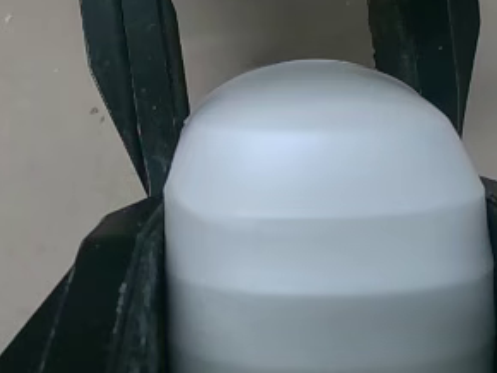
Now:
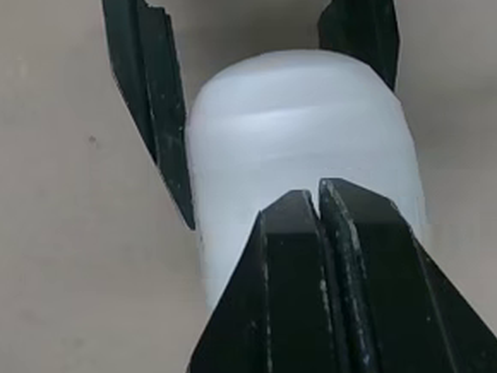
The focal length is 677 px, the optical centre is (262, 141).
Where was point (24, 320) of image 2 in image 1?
[14, 318]
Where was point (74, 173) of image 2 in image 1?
[69, 150]
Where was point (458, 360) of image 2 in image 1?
on the gripper
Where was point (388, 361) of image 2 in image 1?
on the gripper
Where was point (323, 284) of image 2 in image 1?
on the gripper
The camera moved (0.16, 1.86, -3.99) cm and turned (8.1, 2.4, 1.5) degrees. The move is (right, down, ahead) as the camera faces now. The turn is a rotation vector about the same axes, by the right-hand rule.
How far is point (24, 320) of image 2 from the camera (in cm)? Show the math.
In image 1: (14, 318)
Lens distortion: small
Corrected for the turn = (14, 318) rotated by (-8.1, -2.4, -1.5) degrees = (-26, 436)
Shift in y = 436 - 320 = 116 px
Pixels from centre = 436 - 141 = 295 px
Depth = (focal length * move down - pixels from centre * move ahead) / shift = (677 * 1.86 - 295 * (-3.99)) / 116 = (1259.22 - (-1177.05)) / 116 = 2436.27 / 116 = 21.0 cm
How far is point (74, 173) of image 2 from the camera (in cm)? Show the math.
In image 1: (69, 150)
Lens distortion: small
Corrected for the turn = (69, 150) rotated by (-8.1, -2.4, -1.5) degrees = (37, 253)
Shift in y = 253 - 173 = 80 px
Pixels from centre = 253 - 141 = 112 px
Depth = (focal length * move down - pixels from centre * move ahead) / shift = (677 * 1.86 - 112 * (-3.99)) / 80 = (1259.22 - (-446.88)) / 80 = 1706.1 / 80 = 21.3 cm
